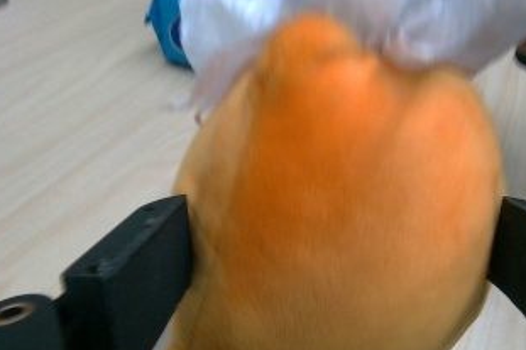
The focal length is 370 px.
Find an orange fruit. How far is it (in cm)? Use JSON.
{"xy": [332, 222], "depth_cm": 7.3}
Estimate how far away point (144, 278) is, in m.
0.067
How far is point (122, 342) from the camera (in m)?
0.060
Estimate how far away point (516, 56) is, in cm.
18.9
